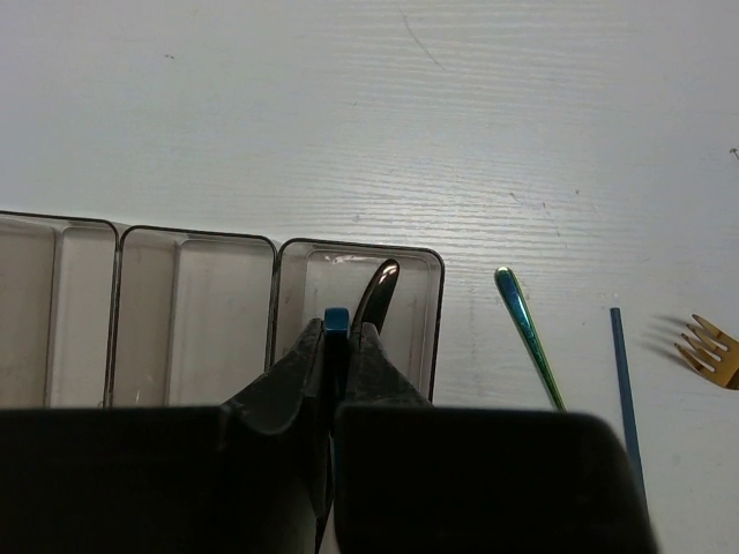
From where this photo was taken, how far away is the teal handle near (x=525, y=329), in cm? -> About 26.2 centimetres.
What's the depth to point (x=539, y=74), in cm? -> Approximately 25.8 centimetres.
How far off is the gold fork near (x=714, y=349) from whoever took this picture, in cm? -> Roughly 25.3 centimetres from the viewpoint.
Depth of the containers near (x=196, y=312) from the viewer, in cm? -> About 27.6 centimetres.
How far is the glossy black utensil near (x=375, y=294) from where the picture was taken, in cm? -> Around 26.7 centimetres.
